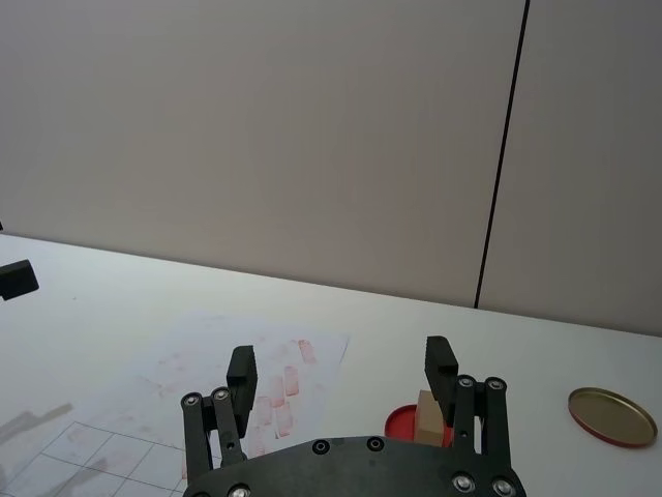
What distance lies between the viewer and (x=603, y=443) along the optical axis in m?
0.382

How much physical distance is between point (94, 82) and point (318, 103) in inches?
14.08

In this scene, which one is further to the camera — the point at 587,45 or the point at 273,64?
the point at 273,64

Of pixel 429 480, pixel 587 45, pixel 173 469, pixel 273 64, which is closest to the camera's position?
pixel 429 480

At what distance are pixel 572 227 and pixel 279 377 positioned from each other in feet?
1.321

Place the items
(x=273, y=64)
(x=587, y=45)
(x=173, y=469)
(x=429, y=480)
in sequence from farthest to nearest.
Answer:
(x=273, y=64) > (x=587, y=45) > (x=173, y=469) > (x=429, y=480)

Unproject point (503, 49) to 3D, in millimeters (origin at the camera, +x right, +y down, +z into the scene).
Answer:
(201, -235, 476)

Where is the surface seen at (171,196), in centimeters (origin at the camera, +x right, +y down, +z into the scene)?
(-26.2, -8.5, 65.6)

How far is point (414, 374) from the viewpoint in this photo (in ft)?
1.523

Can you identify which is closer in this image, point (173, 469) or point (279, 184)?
point (173, 469)

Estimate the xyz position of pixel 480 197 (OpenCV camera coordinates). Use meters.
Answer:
(0.192, -0.067, 0.529)

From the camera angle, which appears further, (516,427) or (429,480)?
(516,427)

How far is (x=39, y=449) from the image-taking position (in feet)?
1.180

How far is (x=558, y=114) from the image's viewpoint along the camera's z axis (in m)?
0.479

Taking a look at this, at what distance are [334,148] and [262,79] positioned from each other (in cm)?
14.0

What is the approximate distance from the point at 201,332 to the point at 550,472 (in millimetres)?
403

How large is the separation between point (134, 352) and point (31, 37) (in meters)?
0.520

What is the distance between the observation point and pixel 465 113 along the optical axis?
19.91 inches

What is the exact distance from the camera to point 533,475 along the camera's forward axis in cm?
35.0

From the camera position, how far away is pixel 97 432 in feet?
1.248

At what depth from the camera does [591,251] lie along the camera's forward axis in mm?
510

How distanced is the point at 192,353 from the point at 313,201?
0.262 metres

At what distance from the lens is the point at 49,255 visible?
0.671 meters
